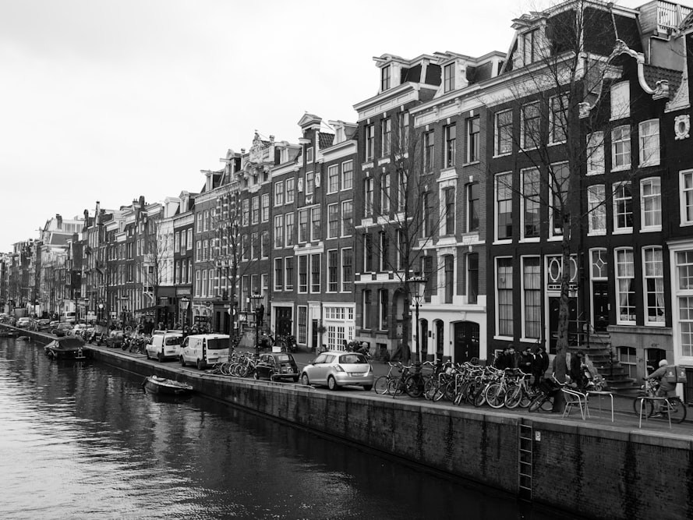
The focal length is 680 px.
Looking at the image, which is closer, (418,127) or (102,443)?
(102,443)

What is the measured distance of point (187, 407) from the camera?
3810cm

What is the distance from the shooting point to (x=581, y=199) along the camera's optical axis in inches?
1221

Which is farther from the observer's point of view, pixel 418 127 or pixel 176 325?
pixel 176 325

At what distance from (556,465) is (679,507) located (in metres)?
3.56

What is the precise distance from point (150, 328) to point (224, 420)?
45989 millimetres

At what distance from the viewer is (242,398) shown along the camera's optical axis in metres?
36.6

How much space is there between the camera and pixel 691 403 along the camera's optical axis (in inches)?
932

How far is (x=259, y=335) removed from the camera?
5667cm

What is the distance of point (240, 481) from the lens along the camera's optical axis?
22.5 m

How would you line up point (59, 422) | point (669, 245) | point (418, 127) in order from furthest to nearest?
point (418, 127) > point (59, 422) > point (669, 245)

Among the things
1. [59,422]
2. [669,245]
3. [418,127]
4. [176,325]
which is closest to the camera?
[669,245]

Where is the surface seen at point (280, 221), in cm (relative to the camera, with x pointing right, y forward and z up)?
(-591, 6086, 348)

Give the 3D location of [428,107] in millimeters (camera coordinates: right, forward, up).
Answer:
(5025, 41730, 9378)

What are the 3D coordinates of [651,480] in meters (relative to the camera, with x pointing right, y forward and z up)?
(7.22, 16.01, -5.23)

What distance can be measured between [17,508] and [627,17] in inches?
1364

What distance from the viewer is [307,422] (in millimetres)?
30551

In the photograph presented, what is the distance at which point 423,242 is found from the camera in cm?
4170

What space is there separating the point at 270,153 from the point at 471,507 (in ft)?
160

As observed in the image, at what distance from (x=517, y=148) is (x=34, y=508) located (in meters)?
26.2

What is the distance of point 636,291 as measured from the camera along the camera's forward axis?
28.3m

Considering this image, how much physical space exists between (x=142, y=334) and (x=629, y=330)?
164 feet

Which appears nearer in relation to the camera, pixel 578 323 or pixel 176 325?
pixel 578 323
